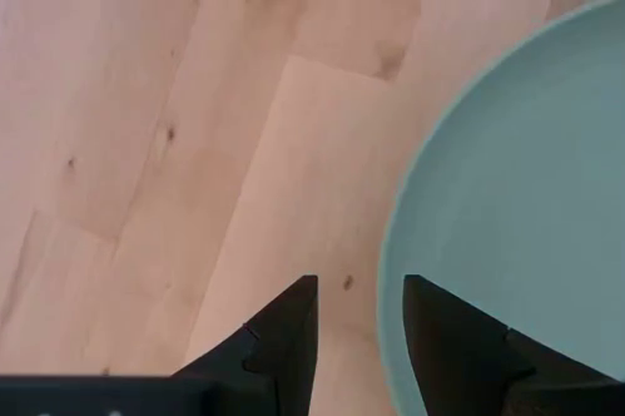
Query: Does the light green plate at [555, 221] lie left or right of the jaws? Reply in plain English.
Result: Confirmed: right.
Query: In the tool frame, what's the up/down move from the current aim to the light green plate at [555, 221]? Reply in plain English.
Result: Just 6 millimetres up.
Query: How far does the hand need to go straight ahead to be even with the light green plate at [555, 221]? Reply in plain English.
Result: About 49 millimetres, forward only.
